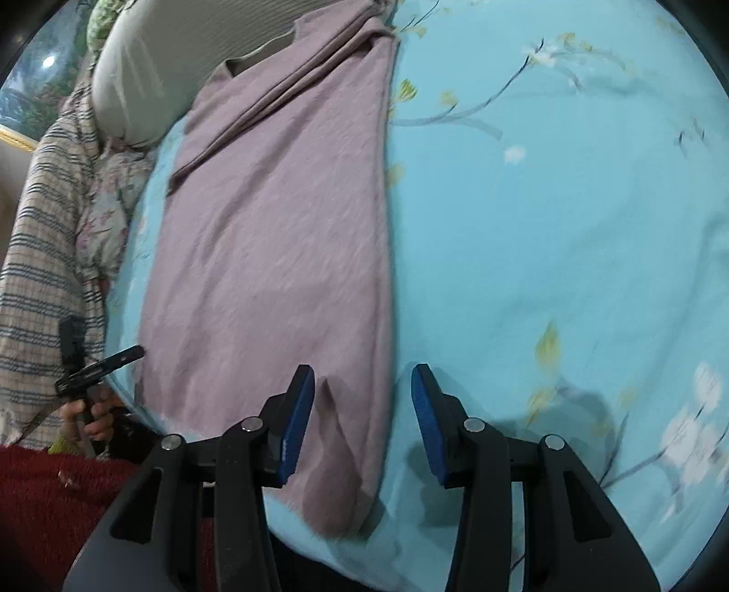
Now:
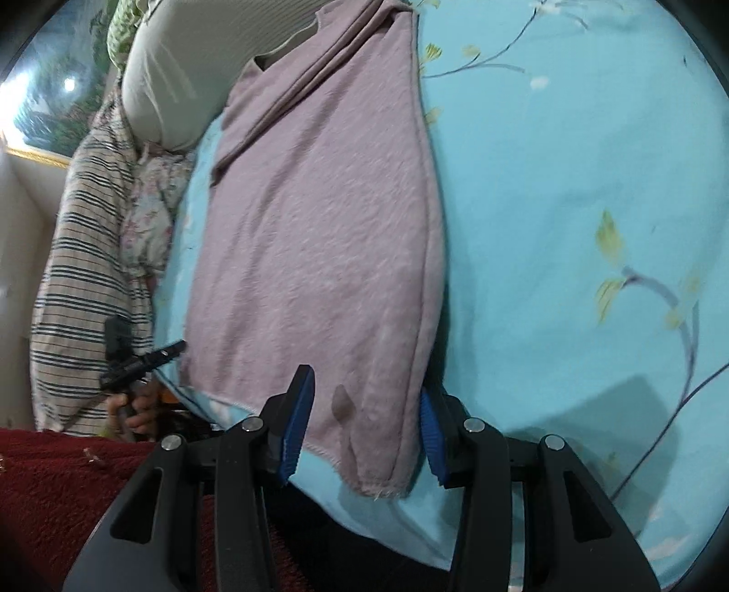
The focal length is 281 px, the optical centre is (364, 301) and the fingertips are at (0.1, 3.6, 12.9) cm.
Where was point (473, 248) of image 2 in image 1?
[416, 343]
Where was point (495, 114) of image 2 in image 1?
[461, 186]
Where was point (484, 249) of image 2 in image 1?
[427, 342]
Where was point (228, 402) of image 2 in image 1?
[183, 427]
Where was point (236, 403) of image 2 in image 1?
[191, 430]
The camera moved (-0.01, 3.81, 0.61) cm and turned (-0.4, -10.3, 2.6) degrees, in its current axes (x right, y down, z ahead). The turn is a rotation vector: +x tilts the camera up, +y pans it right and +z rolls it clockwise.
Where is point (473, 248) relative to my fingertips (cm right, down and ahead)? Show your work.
In image 1: (416, 343)
Lens distortion: small
With the camera's turn undone = (416, 343) rotated by (0.4, 10.3, -2.6) degrees = (473, 339)
Shift in y = 339 - 248 = 91 px
Pixels from centre = 339 - 301 = 38 px
Depth = (focal length * move down - pixels from centre * move ahead) / shift = (281 * 3.81 - 38 * 0.61) / 91 = (1070.61 - 23.18) / 91 = 1047.43 / 91 = 11.5 cm
Right of the camera: about 4.7 cm
Down from the camera: about -2.3 cm
Offset = (right, down, depth) - fingertips = (4.7, -2.3, 11.5) - (0.1, 3.6, 12.9) = (4.6, -5.9, -1.4) cm
If I closed now, would that point be between the fingertips? no
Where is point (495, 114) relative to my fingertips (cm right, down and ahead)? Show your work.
In image 1: (461, 186)
Lens distortion: too large to triangulate
Depth by eye: about 11.4 cm
Right of the camera: about 7.1 cm
Down from the camera: about -10.1 cm
Offset = (right, down, depth) - fingertips = (7.1, -10.1, 11.4) - (0.1, 3.6, 12.9) = (7.0, -13.7, -1.5) cm
If I closed now, would that point be between the fingertips? no
